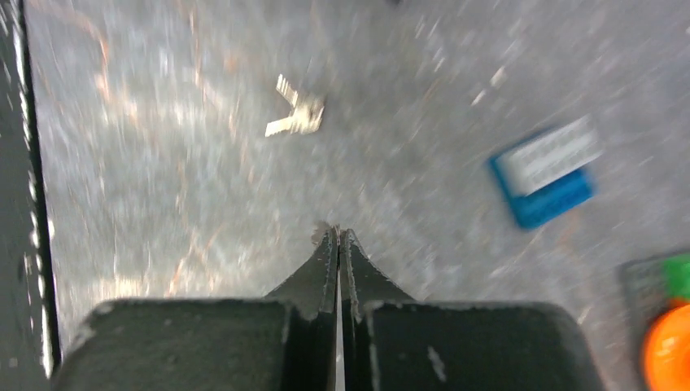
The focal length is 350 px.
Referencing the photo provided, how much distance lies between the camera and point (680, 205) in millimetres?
312

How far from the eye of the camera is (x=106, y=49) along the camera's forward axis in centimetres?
25.1

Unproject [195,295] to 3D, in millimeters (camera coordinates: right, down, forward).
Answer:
(-108, 72, 256)

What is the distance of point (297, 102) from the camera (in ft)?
0.875

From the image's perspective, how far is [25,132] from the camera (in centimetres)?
24.3

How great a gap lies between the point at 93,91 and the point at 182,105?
0.202 feet

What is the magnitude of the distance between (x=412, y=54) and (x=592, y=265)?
23.6cm

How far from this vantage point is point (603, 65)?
11.97 inches

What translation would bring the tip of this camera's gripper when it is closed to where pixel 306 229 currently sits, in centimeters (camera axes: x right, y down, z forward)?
(-2.6, 0.8, 11.8)

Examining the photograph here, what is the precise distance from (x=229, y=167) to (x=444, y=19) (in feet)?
0.684

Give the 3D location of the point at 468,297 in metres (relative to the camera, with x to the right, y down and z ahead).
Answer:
(0.101, 0.082, 0.284)

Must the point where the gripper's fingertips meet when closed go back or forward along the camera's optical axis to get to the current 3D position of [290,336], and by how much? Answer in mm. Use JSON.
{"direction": "back", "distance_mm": 112}

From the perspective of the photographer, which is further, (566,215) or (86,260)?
(566,215)

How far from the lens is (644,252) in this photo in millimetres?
306

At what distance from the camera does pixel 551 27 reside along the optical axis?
0.298 metres

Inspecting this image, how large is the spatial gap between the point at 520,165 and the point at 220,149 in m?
0.218

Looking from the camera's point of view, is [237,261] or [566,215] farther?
[566,215]

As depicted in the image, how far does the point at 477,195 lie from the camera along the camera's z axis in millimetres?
286

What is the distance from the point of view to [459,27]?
287mm

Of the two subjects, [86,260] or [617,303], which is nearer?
[86,260]

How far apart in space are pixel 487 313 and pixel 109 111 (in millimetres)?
293

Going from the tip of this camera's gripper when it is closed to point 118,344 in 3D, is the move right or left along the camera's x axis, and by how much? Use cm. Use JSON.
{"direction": "left", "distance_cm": 1.9}

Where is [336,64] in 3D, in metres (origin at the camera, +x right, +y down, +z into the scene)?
(-0.005, -0.102, 0.273)

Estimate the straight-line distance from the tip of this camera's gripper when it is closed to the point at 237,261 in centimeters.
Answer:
13.9

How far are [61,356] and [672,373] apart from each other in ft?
1.508
